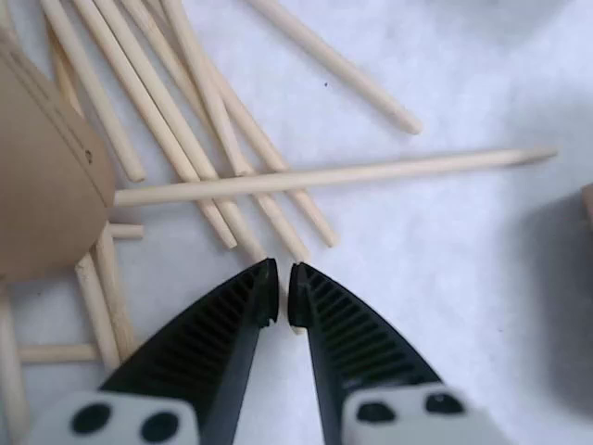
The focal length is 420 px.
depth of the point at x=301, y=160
About 0.149 m.
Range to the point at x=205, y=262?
About 0.147 m.
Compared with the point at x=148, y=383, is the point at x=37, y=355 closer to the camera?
No.
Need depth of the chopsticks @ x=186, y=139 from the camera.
About 0.139 m.
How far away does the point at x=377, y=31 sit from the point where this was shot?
About 0.152 m.
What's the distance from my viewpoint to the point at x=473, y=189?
About 0.154 m.
